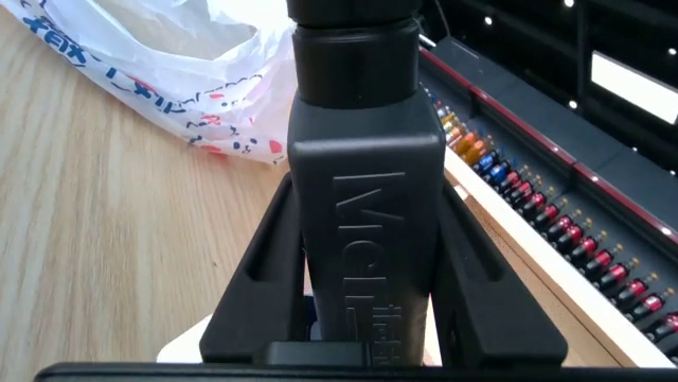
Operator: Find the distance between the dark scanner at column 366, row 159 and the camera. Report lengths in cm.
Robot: Around 7.4 centimeters.
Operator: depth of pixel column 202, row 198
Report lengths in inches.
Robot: Around 9.8 inches.
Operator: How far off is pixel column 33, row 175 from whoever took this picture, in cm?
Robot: Around 15.3 centimeters.
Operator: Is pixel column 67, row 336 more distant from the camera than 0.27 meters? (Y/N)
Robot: N.
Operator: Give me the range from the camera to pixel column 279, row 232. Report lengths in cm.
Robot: Around 9.2 centimeters.
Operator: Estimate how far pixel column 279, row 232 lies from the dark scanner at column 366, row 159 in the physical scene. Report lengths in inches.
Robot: Around 1.3 inches.
